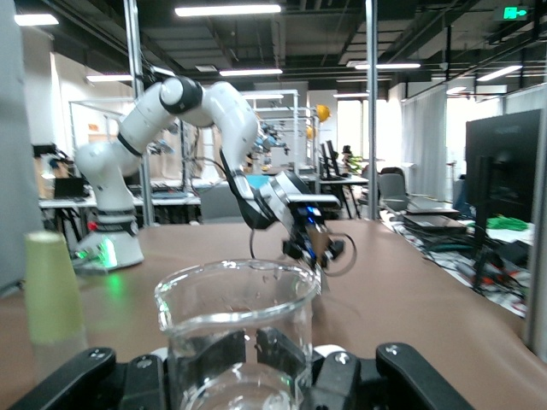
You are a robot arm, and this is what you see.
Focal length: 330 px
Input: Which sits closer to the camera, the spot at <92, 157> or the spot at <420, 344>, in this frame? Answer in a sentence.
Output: When the spot at <92, 157> and the spot at <420, 344> are compared by distance to the camera, the closer is the spot at <420, 344>.
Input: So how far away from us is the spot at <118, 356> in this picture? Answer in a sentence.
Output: The spot at <118, 356> appears at a camera distance of 577 mm.
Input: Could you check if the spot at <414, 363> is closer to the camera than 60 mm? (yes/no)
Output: No
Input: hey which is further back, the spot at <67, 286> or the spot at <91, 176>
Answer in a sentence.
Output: Of the spot at <67, 286> and the spot at <91, 176>, the camera is farther from the spot at <91, 176>.
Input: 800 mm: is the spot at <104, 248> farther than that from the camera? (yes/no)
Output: Yes
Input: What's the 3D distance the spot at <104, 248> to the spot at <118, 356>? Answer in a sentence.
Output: A string stretched from the spot at <104, 248> to the spot at <118, 356> would measure 514 mm.
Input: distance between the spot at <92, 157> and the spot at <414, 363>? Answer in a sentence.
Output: The segment joining the spot at <92, 157> and the spot at <414, 363> has a length of 1012 mm.
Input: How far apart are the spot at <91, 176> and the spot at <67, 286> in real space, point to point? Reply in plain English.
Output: Straight-line distance, the spot at <91, 176> to the spot at <67, 286>: 543 mm.
